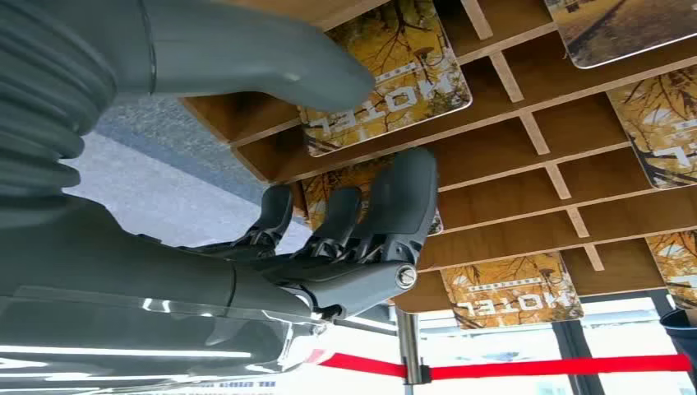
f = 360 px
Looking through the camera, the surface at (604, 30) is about 4.7 centimeters away.
